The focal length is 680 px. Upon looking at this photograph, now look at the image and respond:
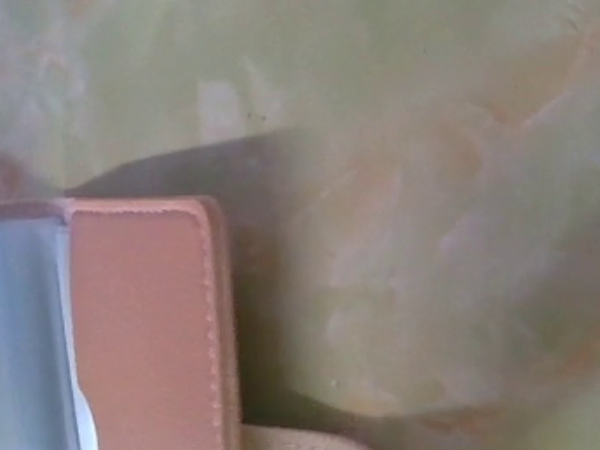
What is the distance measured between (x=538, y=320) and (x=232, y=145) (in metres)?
0.07

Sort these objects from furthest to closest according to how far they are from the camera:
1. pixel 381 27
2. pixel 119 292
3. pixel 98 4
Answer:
pixel 98 4, pixel 119 292, pixel 381 27

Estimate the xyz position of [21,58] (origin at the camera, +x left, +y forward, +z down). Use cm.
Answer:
(7.1, 18.9, -4.3)

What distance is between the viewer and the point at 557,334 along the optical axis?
0.09m

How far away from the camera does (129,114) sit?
0.16 m

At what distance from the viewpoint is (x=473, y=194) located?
97 mm

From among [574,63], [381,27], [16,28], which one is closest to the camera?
[574,63]

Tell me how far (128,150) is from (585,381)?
111 mm

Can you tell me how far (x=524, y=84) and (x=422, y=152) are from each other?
1.9cm

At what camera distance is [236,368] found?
0.13 metres

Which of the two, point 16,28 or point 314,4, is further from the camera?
point 16,28

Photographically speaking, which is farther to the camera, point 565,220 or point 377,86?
point 377,86

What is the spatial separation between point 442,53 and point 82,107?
0.10 metres

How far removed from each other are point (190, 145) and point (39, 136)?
6.3 cm

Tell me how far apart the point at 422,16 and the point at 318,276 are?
1.87 inches

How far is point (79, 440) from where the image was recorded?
157mm

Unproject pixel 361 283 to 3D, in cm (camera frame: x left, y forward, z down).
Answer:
(-1.1, 11.4, 1.0)

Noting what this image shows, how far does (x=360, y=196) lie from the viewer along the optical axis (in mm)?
112

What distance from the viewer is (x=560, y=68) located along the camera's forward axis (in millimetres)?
86

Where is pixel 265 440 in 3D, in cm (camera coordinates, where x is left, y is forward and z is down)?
(0.6, 13.0, 4.1)

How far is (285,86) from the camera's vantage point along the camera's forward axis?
0.12 meters

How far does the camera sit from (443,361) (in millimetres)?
104

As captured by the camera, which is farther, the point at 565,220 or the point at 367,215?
the point at 367,215
